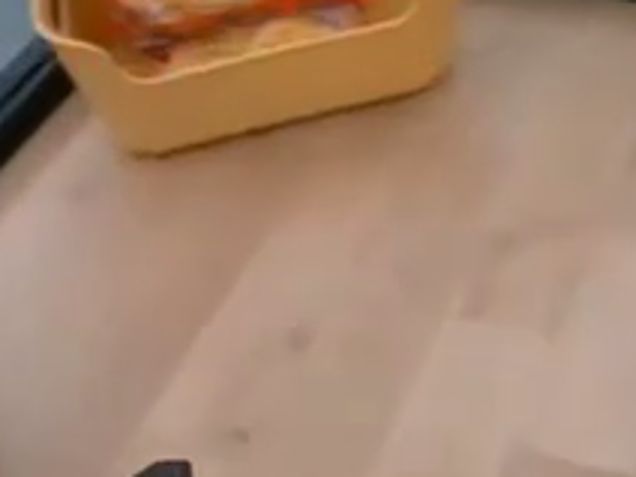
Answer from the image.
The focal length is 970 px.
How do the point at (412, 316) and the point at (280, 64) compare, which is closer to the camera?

point at (412, 316)

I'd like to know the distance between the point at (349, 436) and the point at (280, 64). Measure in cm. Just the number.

18.6

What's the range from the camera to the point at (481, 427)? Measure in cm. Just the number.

35.7

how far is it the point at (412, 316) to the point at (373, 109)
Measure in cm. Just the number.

13.7

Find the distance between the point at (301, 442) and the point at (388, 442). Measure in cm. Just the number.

3.3

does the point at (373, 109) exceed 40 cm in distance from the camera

Yes.

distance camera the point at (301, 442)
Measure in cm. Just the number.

36.6

